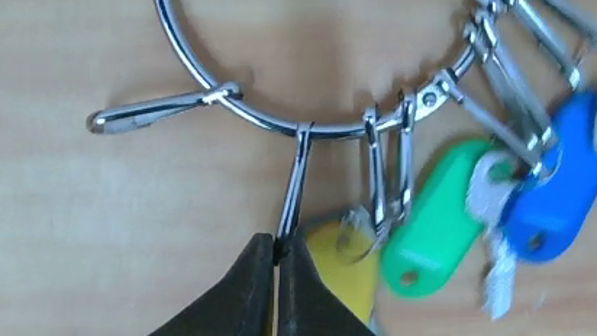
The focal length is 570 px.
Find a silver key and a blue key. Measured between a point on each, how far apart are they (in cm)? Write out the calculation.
Silver key: pixel (489, 193), depth ≈ 14.9 cm
Blue key: pixel (547, 212), depth ≈ 14.9 cm
Offset in the image plane ≈ 1.6 cm
Depth offset = 14.9 - 14.9 = 0.0 cm
Total distance = sqrt(offset in the image plane^2 + depth offset^2) = sqrt(1.6^2 + 0.0^2) = 1.6 cm
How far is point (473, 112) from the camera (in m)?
0.144
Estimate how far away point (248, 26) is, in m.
0.139
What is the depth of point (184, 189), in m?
0.153
